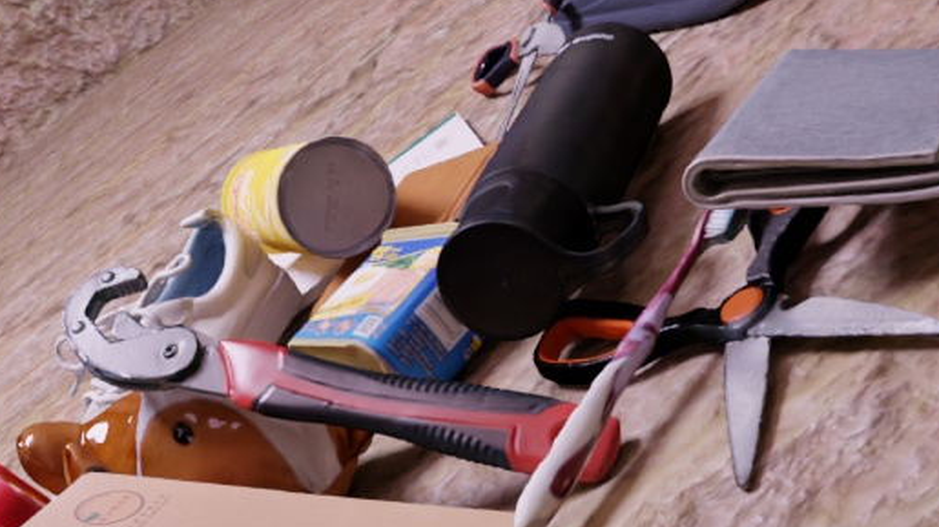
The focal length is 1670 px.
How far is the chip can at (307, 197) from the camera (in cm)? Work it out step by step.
Opposite edges: (220, 197), (395, 197)
Actual size across the view ≈ 10.7 cm
Size in the image = 395 − 220 = 175 px
Depth = focal length × actual size ÷ size in the image = 1670 × 10.7 ÷ 175 = 102.1 cm
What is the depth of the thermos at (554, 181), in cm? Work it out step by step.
Opposite edges: (657, 43), (484, 336)
Actual size across the view ≈ 16.6 cm
Size in the image = √((657 − 484)² + (336 − 43)²) = 340 px
Depth = focal length × actual size ÷ size in the image = 1670 × 16.6 ÷ 340 = 81.5 cm
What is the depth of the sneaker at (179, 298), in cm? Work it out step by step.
Opposite edges: (17, 437), (338, 437)
Actual size across the view ≈ 18.5 cm
Size in the image = 338 − 17 = 321 px
Depth = focal length × actual size ÷ size in the image = 1670 × 18.5 ÷ 321 = 96.2 cm
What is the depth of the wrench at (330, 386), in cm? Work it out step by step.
Opposite edges: (66, 308), (608, 474)
Actual size across the view ≈ 23.8 cm
Size in the image = √((608 − 66)² + (474 − 308)²) = 567 px
Depth = focal length × actual size ÷ size in the image = 1670 × 23.8 ÷ 567 = 70.1 cm
